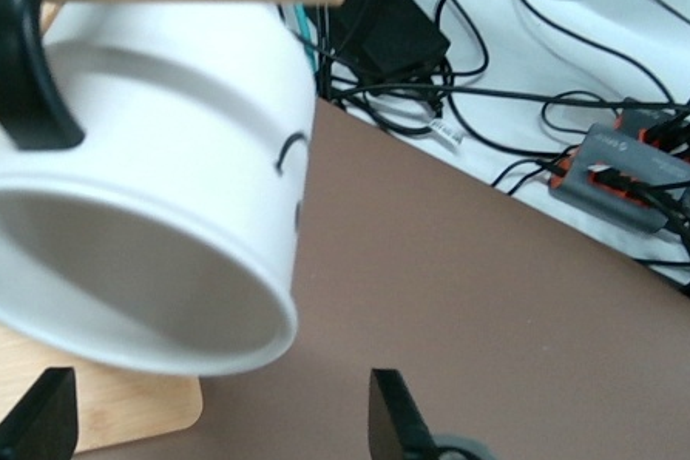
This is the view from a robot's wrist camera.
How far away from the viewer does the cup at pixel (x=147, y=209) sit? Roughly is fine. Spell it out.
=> Twelve centimetres
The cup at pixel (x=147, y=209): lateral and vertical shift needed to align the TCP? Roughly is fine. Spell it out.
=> One centimetre left, then six centimetres up
